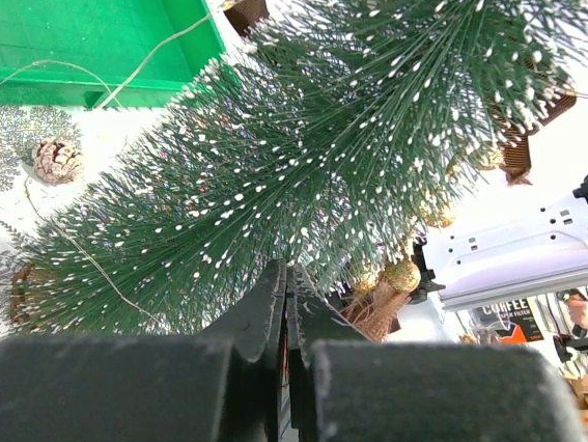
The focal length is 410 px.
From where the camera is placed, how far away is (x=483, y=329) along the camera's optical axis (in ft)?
3.481

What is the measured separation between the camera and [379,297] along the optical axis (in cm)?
60.2

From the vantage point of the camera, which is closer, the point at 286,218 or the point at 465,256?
the point at 286,218

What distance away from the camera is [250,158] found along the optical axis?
16.4 cm

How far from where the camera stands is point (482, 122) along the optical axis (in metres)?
0.140

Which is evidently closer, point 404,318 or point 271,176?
point 271,176

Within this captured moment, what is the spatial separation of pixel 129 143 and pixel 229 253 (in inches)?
12.04

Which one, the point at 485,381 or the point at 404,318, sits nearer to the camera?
the point at 485,381

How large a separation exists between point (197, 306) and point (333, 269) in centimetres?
6.3

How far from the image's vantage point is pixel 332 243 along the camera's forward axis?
166 mm

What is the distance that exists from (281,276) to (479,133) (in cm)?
8.5

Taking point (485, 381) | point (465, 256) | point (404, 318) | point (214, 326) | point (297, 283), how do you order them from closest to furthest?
point (485, 381) → point (214, 326) → point (297, 283) → point (465, 256) → point (404, 318)

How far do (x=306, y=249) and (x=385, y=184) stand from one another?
41 mm

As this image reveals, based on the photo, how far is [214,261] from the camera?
174 mm

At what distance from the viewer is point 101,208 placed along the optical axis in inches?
7.30

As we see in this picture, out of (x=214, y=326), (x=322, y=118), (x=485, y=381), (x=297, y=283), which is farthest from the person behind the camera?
(x=322, y=118)

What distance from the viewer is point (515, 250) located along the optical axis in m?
0.482

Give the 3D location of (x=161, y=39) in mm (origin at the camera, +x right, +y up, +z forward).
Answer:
(-169, 230, 507)

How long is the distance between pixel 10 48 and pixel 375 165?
37.4 cm

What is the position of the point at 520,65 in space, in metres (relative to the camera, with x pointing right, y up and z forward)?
(0.074, 0.051, 0.131)

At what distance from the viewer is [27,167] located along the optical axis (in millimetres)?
336

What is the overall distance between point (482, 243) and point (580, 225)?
10.3cm

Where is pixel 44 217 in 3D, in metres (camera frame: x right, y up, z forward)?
(-0.208, 0.003, 0.332)
